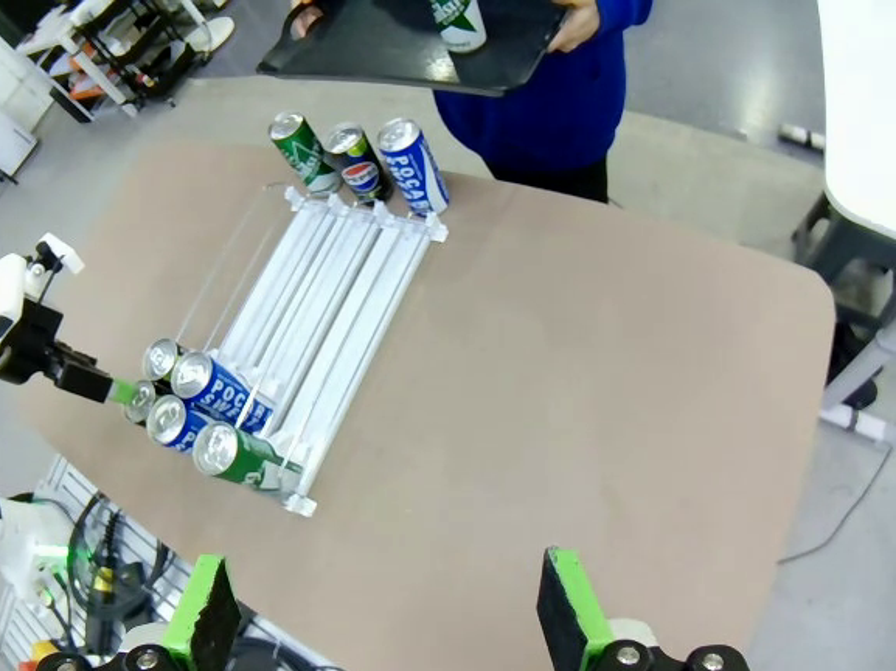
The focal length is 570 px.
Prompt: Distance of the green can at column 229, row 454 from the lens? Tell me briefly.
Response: The green can at column 229, row 454 sits about 50.2 centimeters away.

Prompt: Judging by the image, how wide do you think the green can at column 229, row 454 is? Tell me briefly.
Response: Looks like 4.7 centimeters.

